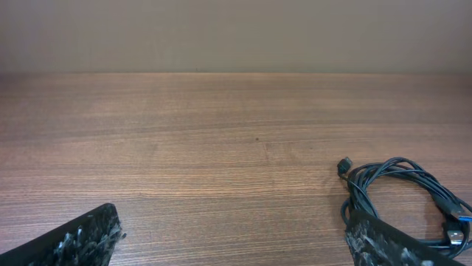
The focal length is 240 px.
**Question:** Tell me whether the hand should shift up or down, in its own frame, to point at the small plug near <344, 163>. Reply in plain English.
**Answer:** Shift down.

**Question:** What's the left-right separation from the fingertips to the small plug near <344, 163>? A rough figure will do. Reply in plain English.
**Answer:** Just about 6 inches to the right.

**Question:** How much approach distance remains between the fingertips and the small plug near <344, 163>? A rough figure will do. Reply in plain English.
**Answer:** 8 inches forward.

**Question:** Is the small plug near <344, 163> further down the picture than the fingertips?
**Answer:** No.

